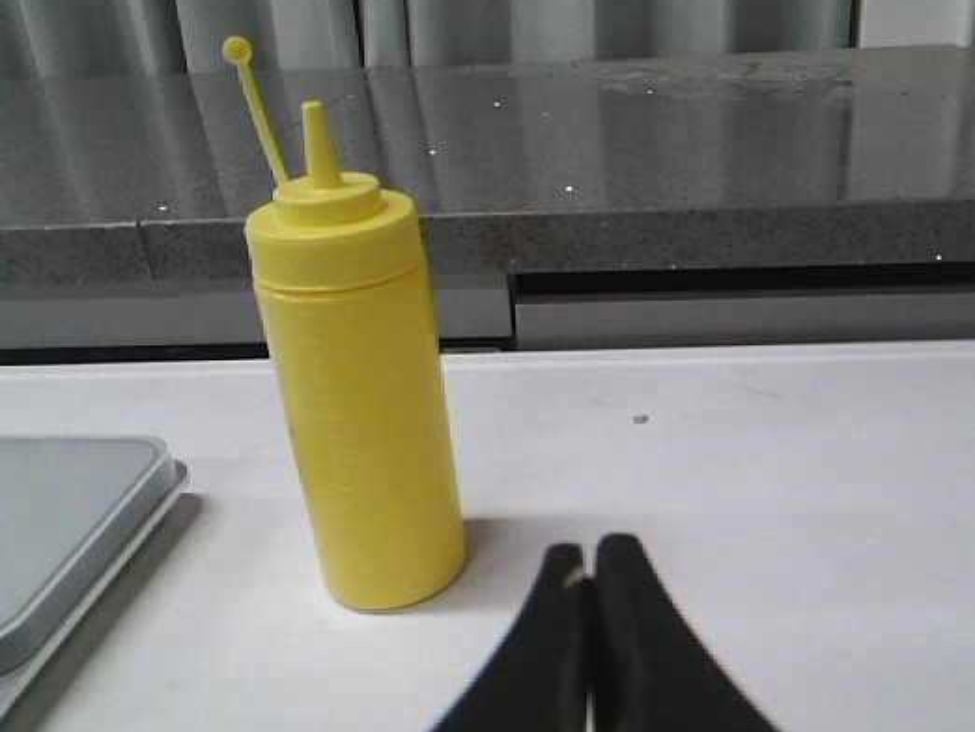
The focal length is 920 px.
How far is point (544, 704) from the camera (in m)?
0.08
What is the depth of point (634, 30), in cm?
114.6
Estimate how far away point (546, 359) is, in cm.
59.3
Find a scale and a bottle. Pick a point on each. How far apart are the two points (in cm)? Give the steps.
Scale: pixel (84, 501), depth: about 40.3 cm
Bottle: pixel (342, 286), depth: about 31.9 cm
Difference in the image plane: about 15.9 cm
Depth difference = 40.3 - 31.9 = 8.4 cm
Straight-line distance = sqrt(difference in the image plane^2 + depth difference^2) = sqrt(15.9^2 + 8.4^2) = 18.0 cm
